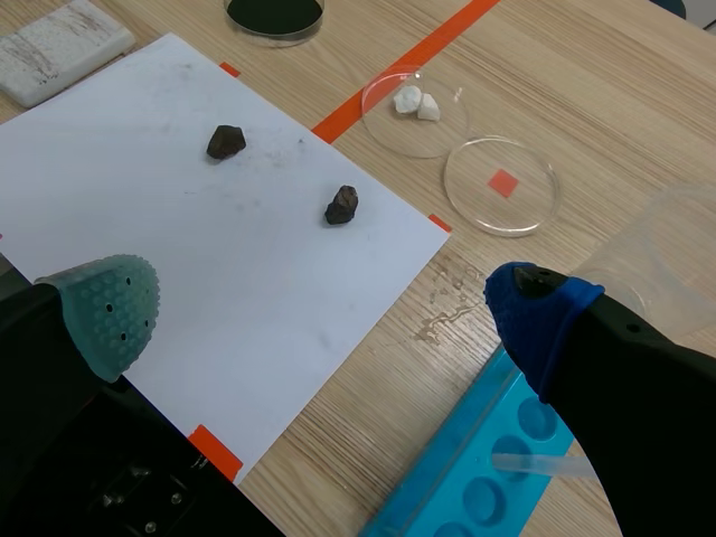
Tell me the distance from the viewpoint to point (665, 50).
0.437 metres
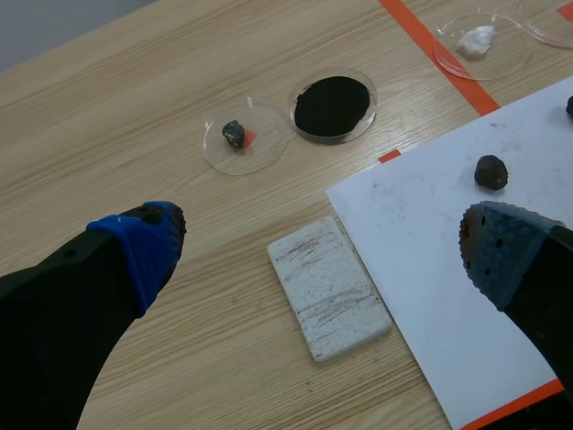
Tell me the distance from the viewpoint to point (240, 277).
0.305 metres
